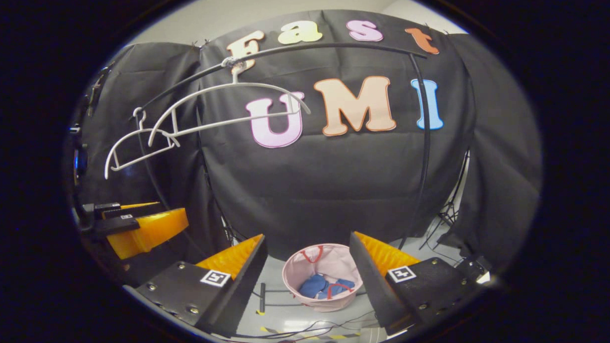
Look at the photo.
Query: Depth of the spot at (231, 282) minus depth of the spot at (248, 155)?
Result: -773 mm.
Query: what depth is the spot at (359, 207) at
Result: 820 mm.
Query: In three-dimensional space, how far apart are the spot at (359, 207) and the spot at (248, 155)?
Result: 694 mm.
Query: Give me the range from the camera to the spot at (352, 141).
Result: 720 mm.
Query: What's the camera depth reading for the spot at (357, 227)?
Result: 879 mm.
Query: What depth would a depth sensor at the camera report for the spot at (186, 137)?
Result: 717 mm.
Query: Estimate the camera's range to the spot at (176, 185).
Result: 696 mm.
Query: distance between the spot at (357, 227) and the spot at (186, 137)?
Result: 1184 mm.
